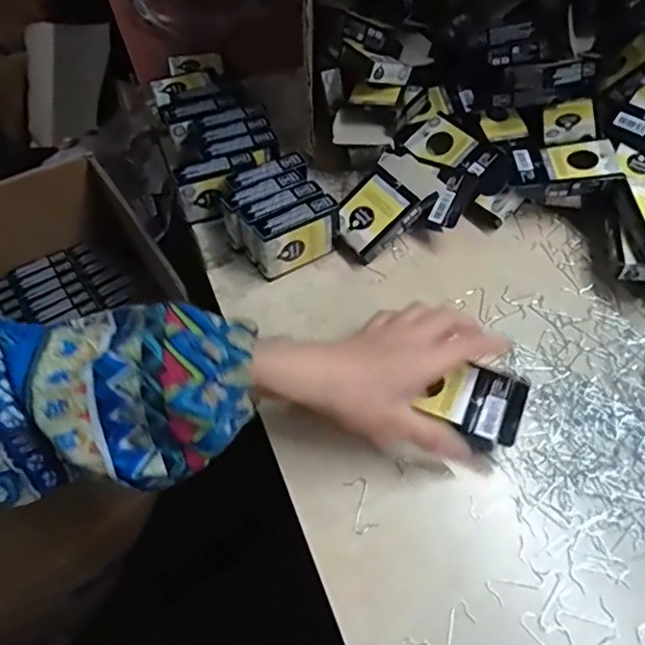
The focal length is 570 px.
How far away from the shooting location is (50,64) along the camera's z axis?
3.988 ft

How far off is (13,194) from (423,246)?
45.5 centimetres

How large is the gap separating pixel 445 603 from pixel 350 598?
5.8cm

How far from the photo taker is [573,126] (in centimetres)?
52.7

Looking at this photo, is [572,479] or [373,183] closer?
[572,479]

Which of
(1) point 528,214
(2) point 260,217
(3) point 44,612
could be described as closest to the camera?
(2) point 260,217

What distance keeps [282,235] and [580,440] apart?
27.3 cm

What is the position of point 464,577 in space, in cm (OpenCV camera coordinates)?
(8.9, 15.9, 36.2)

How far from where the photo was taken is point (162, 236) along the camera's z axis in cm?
85.9

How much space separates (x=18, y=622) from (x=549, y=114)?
0.731 m

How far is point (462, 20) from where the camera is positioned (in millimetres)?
519

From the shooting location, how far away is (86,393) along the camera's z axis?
1.016ft

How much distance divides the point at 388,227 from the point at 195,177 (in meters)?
0.175

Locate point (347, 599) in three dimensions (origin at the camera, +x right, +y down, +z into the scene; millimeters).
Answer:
(16, 169, 357)

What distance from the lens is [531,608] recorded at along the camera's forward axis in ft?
1.159

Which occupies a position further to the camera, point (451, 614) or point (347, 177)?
point (347, 177)

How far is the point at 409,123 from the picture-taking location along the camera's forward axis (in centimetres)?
55.1

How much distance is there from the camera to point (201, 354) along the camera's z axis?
329 mm

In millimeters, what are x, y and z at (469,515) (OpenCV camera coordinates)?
(98, 128, 384)

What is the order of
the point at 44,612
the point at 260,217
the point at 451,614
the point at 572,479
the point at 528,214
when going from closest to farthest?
the point at 451,614 → the point at 572,479 → the point at 260,217 → the point at 528,214 → the point at 44,612

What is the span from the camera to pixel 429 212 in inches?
19.71

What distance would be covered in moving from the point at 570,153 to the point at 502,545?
1.139 feet

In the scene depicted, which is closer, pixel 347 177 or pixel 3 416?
pixel 3 416
